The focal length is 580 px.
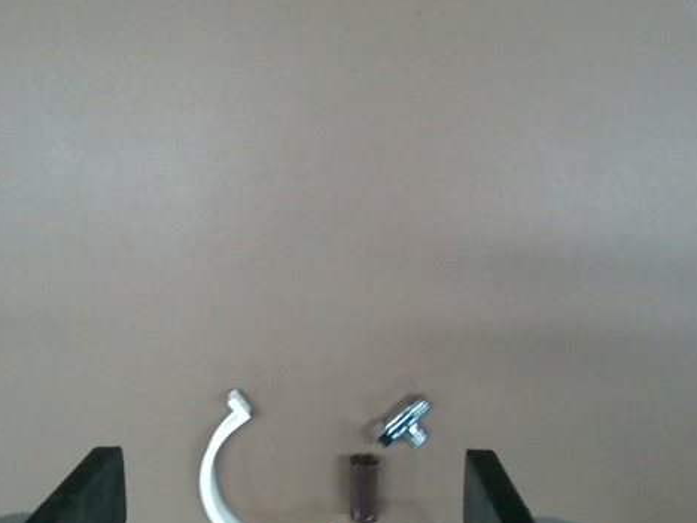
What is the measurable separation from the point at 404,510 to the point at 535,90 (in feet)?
1.431

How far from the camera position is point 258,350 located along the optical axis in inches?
22.30

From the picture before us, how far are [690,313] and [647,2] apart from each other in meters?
0.305

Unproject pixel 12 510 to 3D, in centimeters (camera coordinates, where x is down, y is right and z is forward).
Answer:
(25.3, -34.2, 57.0)

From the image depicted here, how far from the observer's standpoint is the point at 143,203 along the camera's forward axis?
548 millimetres

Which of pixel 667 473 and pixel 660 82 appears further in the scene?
pixel 667 473

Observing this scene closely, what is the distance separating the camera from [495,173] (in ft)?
1.841

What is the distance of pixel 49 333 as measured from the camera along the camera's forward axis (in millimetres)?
555

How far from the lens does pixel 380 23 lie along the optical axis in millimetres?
543

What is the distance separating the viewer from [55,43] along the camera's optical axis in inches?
20.88

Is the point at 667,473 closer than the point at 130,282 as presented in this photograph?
No

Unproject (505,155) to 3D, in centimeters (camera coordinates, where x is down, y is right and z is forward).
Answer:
(-10.2, 15.0, 56.0)

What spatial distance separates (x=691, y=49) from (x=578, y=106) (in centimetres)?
12.0

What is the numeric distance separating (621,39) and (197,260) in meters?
0.458

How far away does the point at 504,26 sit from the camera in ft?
1.799

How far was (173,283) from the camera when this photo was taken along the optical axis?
0.557m

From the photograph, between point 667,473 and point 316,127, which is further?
point 667,473

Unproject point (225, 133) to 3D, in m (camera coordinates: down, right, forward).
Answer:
(-0.122, -0.117, 0.545)

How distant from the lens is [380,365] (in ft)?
1.882

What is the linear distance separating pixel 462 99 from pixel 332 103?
12.3cm

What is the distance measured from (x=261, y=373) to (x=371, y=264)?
0.153 m
